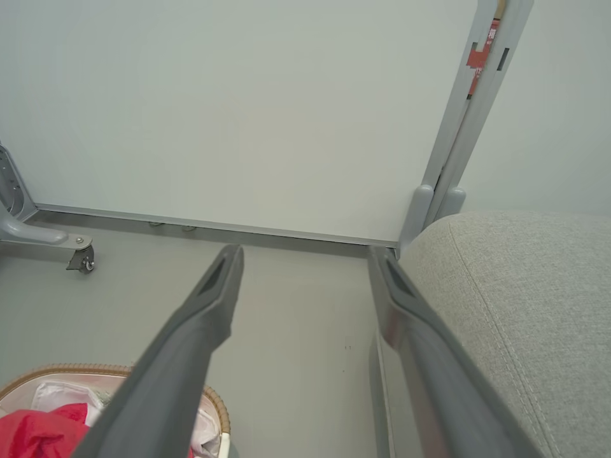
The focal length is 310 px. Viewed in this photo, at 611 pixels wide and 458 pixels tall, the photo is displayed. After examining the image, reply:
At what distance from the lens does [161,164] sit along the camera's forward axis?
0.67m

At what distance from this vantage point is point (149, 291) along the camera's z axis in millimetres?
672

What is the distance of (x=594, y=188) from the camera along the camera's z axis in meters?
0.64

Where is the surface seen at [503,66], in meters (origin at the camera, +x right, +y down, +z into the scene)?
(0.336, -0.275, 0.529)

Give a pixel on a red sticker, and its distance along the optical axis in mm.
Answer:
(475, 56), 525 mm

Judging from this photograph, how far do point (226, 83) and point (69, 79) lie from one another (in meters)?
0.32

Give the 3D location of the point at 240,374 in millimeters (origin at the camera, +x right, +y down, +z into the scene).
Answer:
(-115, 257, 546)

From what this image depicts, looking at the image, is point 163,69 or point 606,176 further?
point 606,176

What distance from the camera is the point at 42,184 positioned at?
2.373 ft

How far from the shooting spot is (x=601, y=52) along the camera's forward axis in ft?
1.64

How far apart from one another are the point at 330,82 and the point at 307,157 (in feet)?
0.49

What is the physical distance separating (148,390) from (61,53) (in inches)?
29.17

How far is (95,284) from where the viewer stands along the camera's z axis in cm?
67.3

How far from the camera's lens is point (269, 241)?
0.84 metres

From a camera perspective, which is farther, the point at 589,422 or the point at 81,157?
the point at 81,157

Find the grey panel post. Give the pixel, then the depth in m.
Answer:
(459,146), 0.618 m

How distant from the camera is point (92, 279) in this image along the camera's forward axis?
2.236ft

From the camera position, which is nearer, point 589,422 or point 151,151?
point 589,422

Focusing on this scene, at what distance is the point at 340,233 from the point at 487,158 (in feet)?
1.12
